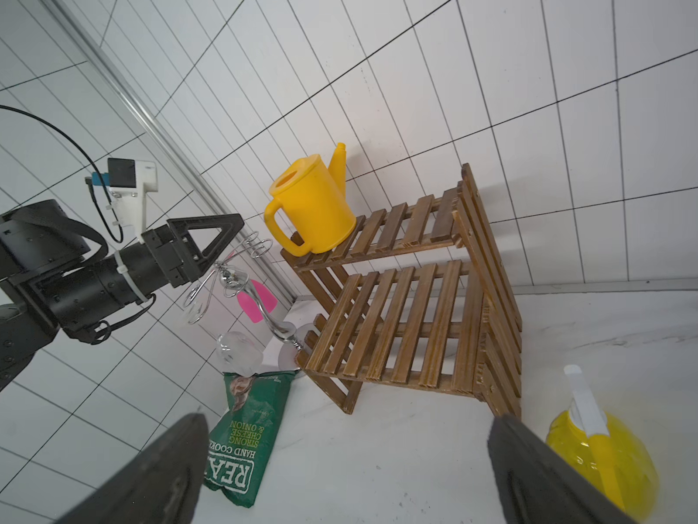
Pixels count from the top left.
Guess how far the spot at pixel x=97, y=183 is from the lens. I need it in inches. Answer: 11.7 in
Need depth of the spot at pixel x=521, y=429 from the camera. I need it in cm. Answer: 8.4 cm
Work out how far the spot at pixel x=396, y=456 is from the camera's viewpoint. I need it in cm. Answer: 47.0 cm
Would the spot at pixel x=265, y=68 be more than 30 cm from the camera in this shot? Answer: Yes
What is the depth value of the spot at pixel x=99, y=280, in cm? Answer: 30.0 cm
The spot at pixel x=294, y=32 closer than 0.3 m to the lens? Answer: No
